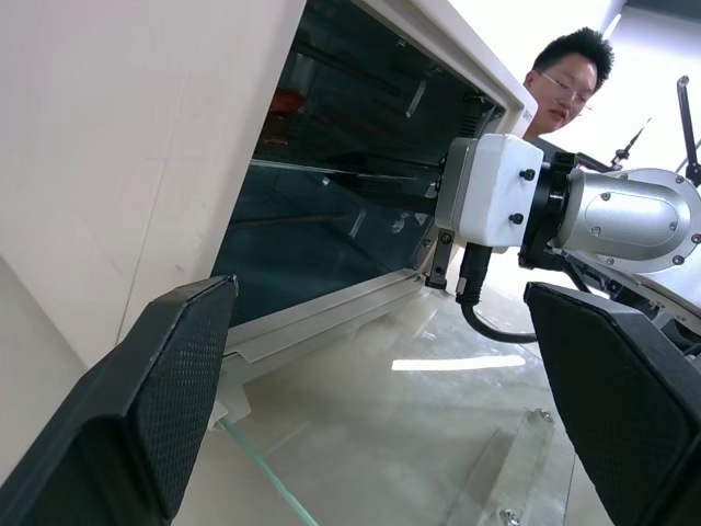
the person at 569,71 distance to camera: 952 mm
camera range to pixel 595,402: 73 mm
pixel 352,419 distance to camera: 267 mm
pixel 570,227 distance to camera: 216 mm
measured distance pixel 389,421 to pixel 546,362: 201 mm
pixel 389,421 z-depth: 278 mm
